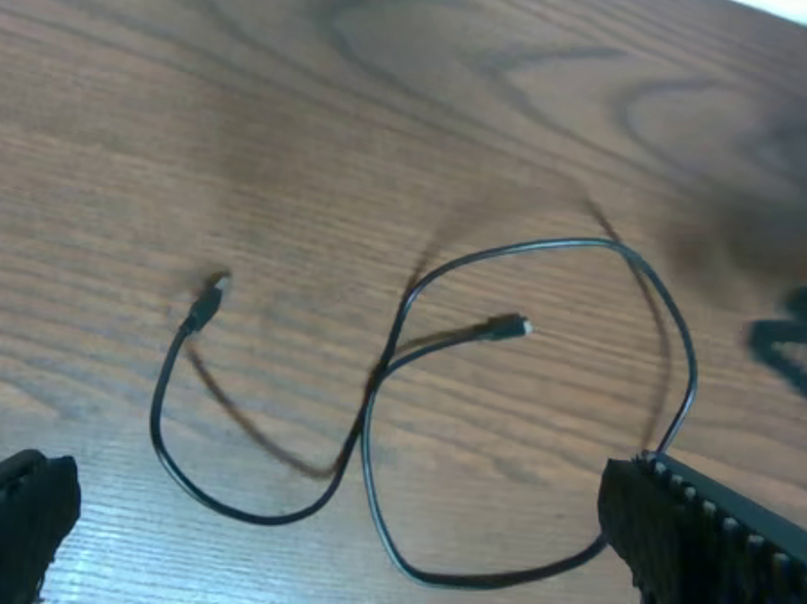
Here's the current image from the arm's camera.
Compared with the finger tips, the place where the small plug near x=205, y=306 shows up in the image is higher.
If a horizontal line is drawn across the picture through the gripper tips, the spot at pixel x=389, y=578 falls below it.
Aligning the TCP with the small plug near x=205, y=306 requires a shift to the left.
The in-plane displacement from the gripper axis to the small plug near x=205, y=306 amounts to 0.074 metres to the left and 0.079 metres down.
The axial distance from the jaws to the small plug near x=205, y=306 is 0.206 metres.
